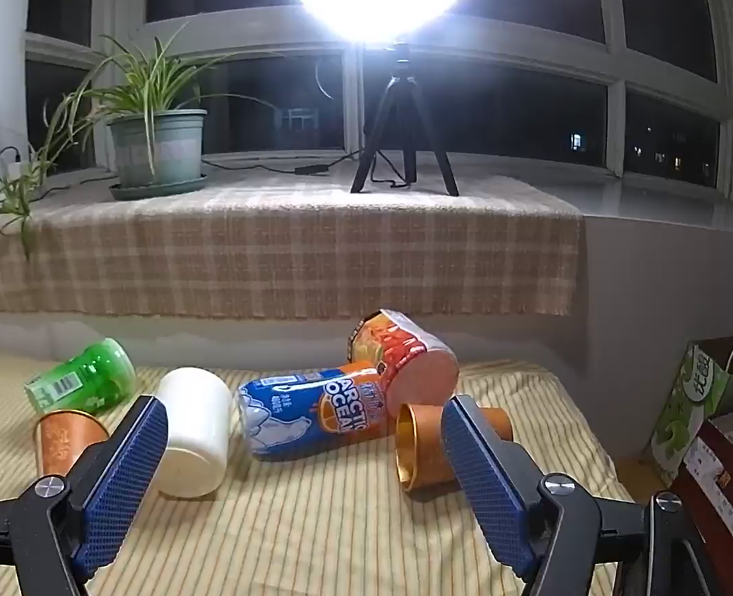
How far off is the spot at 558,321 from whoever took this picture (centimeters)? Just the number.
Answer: 50.7
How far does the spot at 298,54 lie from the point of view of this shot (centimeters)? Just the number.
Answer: 102.4
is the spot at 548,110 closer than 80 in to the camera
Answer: Yes.
